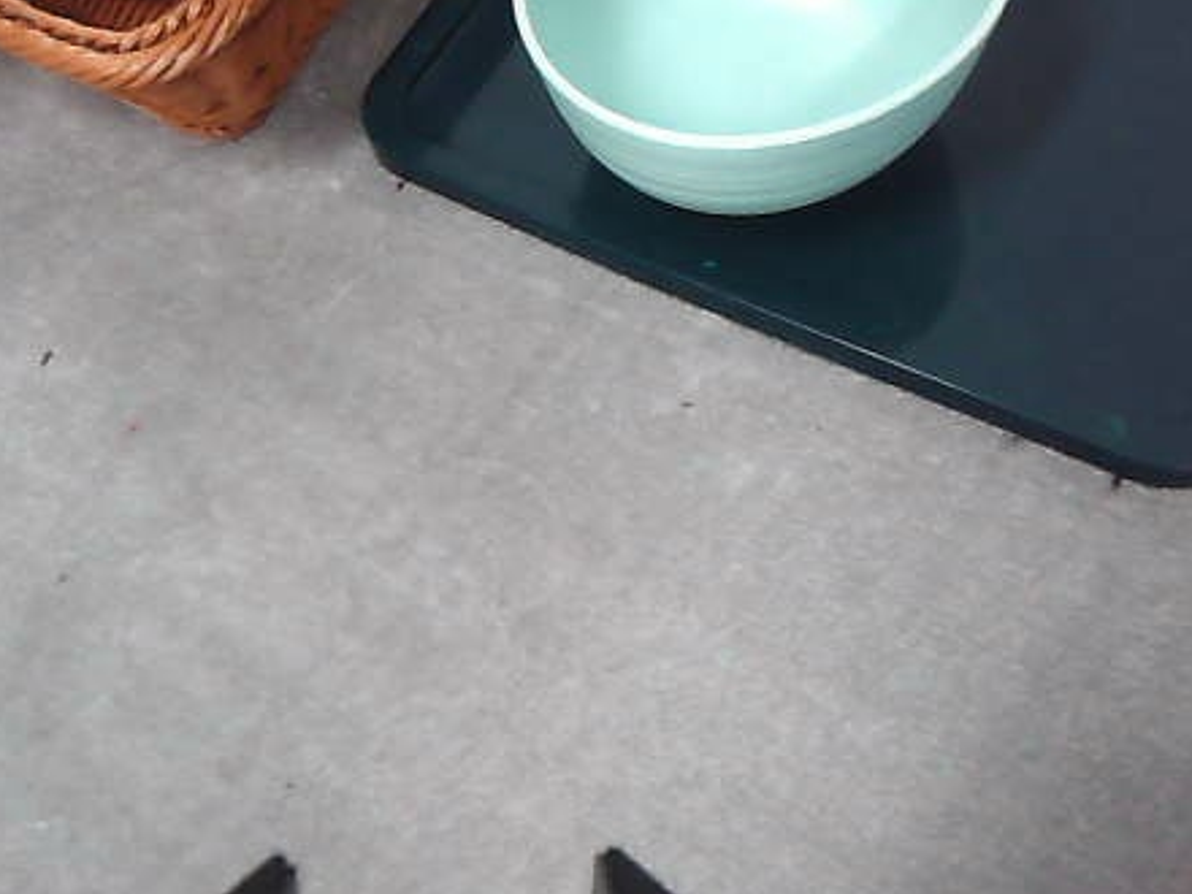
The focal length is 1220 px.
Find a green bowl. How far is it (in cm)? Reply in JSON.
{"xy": [765, 66], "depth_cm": 35.3}
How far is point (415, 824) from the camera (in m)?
0.298
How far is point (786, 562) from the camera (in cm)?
30.1
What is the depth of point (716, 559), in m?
0.305
